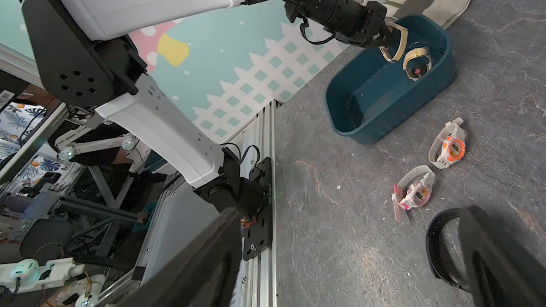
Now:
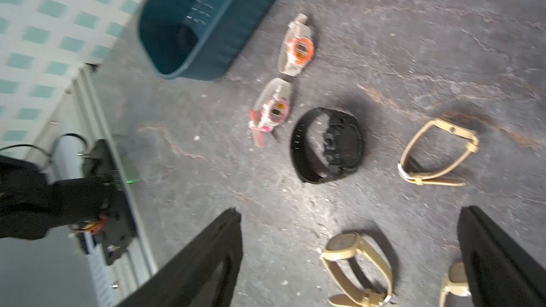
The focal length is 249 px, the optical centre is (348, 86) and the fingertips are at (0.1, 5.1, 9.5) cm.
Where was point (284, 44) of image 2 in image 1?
[438, 139]
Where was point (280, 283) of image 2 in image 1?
out of view
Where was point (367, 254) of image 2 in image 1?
out of view
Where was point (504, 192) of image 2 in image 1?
out of view
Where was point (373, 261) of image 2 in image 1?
out of view
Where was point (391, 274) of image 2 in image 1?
out of view
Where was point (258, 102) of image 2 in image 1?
[402, 180]
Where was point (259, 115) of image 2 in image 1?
[404, 193]
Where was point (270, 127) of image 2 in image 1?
[409, 206]
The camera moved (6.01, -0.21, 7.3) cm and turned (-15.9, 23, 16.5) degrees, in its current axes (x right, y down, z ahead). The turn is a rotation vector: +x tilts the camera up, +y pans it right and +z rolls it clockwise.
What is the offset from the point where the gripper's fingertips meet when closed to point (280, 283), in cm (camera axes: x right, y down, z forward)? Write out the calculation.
Match in image 1: out of view, so can't triangulate
Estimated depth ~ 27.5 cm
Right of the camera ~ -7.6 cm
Down from the camera ~ 20.3 cm
From the fingertips = (right, down, depth) - fingertips = (-7.6, 20.3, 27.5) - (0.1, 5.1, 9.5) = (-7.7, 15.2, 18.0) cm
Is that point where the fingertips would close? no
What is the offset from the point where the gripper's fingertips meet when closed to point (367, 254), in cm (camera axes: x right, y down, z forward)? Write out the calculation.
Match in image 1: out of view, so can't triangulate
Estimated depth ~ 22.5 cm
Right of the camera ~ 1.7 cm
Down from the camera ~ 14.2 cm
From the fingertips = (right, down, depth) - fingertips = (1.7, 14.2, 22.5) - (0.1, 5.1, 9.5) = (1.6, 9.1, 13.0) cm
Is that point where the fingertips would close? no
